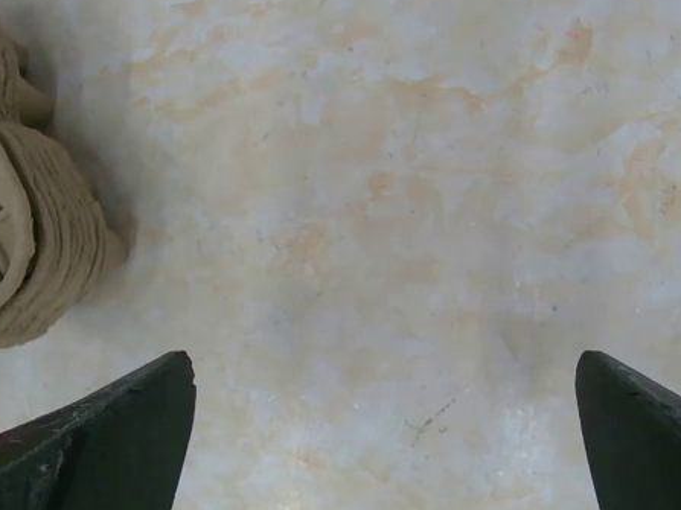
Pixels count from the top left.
Operator: Depth of the spot at pixel (223,81) from the viewer (mm)?
Robot: 374
Operator: The spot at pixel (96,169) vs the spot at pixel (645,309), which is nearer the lens?
Robot: spot at pixel (645,309)
Operator: Please report the distance between the lens and the spot at pixel (128,431). Measure in mm.
Robot: 113
Operator: Which sits in front relative to the camera, the spot at pixel (183,419) or the spot at pixel (206,285)?
Robot: spot at pixel (183,419)
